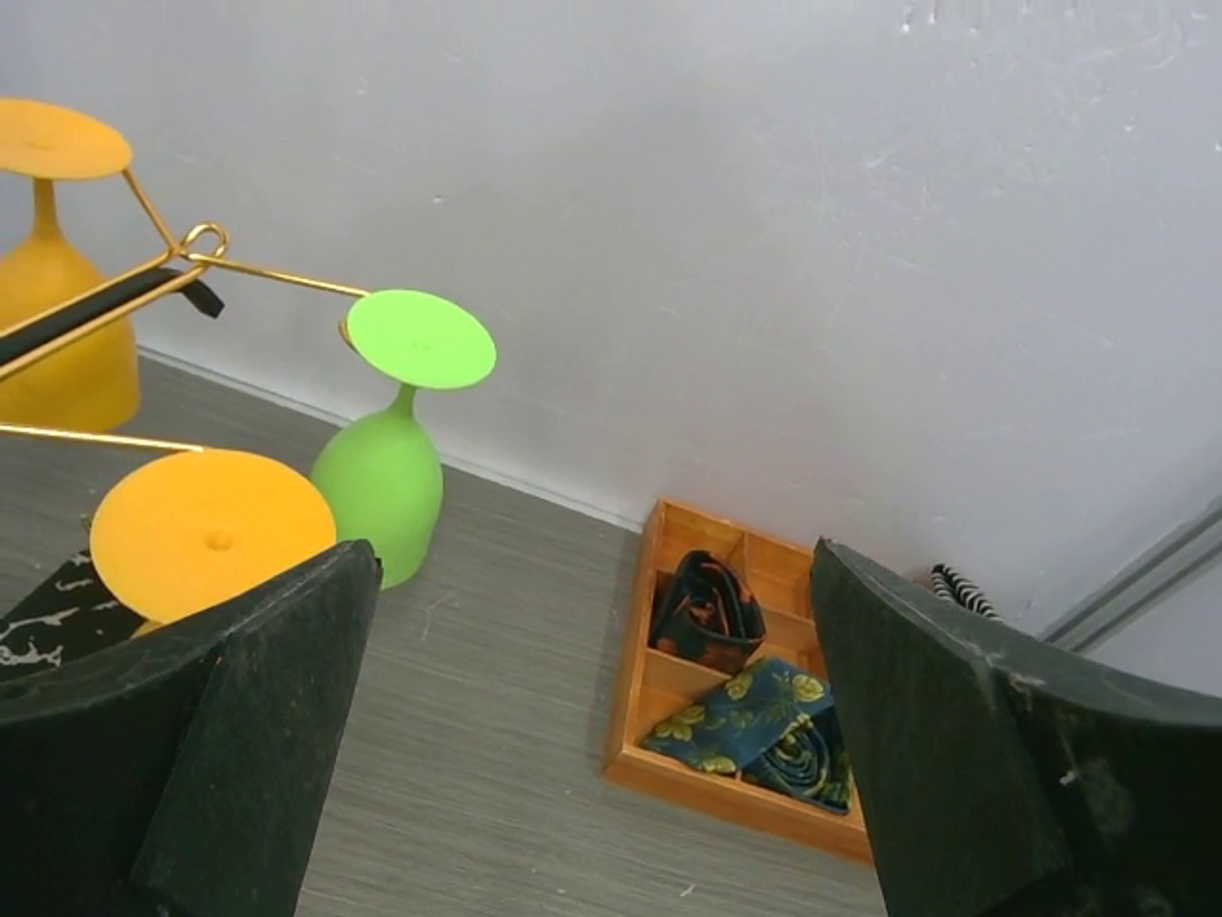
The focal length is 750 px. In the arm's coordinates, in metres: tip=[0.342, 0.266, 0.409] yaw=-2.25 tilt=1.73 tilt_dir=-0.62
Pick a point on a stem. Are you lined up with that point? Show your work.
Stem: pixel (44, 190)
Where the gripper would land if lowered straight down: below the picture
Offset right in the picture ≈ -0.257 m
Offset up in the picture ≈ 0.271 m
Picture right, in the arm's axes = (cos(yaw), sin(yaw)) = (cos(-2.25), sin(-2.25)) = (-0.628, -0.778)
Picture up, in the arm's axes = (-sin(yaw), cos(yaw)) = (0.778, -0.628)
Move = offset right × picture right + offset up × picture up = -0.257 × (-0.628, -0.778) + 0.271 × (0.778, -0.628) = (0.372, 0.030) m
Goal = tip + move = (0.342, 0.266) + (0.372, 0.030) = (0.714, 0.296) m
Length of the move = √(0.372² + 0.030²) = 0.373 m
Lined up (within 0.02 m)? 0.373 ≥ 0.02, so no
